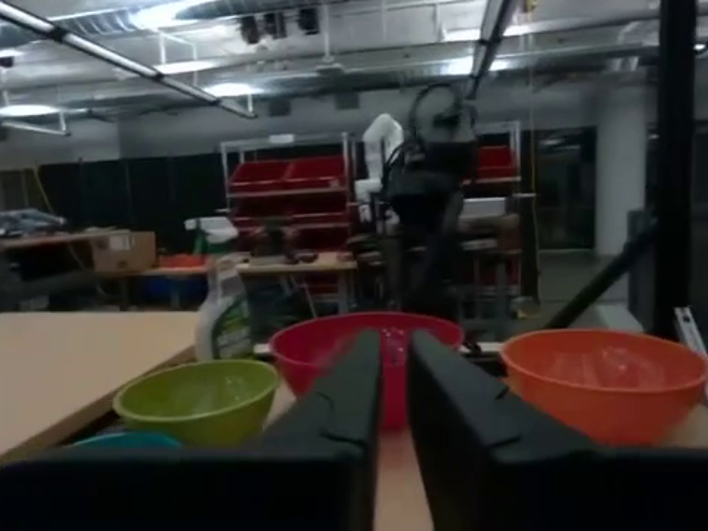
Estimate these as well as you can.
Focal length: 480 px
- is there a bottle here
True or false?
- true
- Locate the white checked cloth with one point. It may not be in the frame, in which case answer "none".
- none
